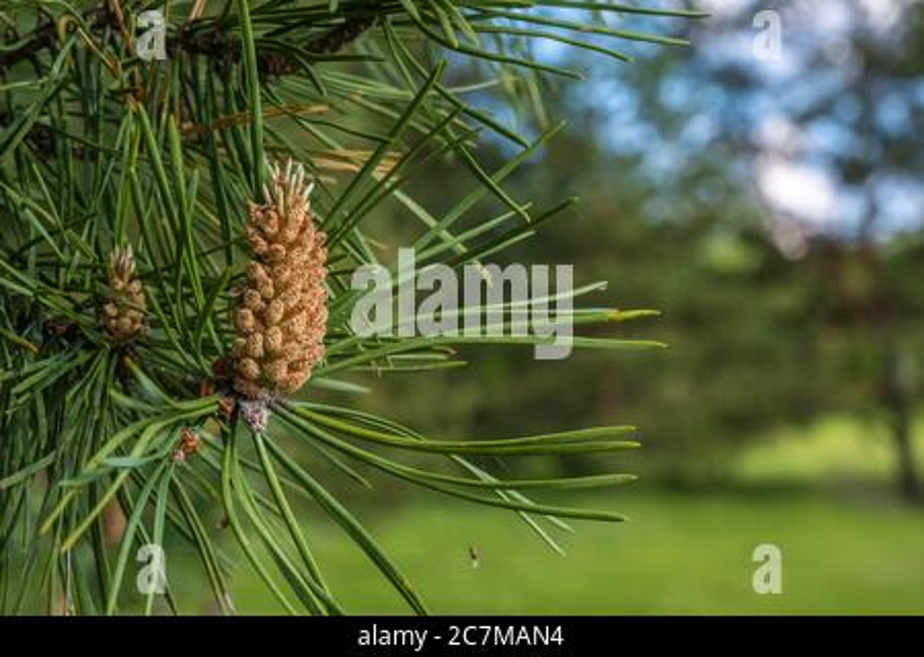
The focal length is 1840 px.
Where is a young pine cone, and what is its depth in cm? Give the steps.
Location: (282, 292)
Opposite edges: (270, 397), (292, 165)
Size in the image = sqrt((292 - 270)**2 + (397 - 165)**2) = 233 px
Physical size ~ 3.7 cm
Distance = focal length * physical size / size in the image = 1840 * 3.7 / 233 = 29.2 cm
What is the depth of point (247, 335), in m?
0.291
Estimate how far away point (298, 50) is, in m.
0.337
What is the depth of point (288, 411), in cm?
30.1
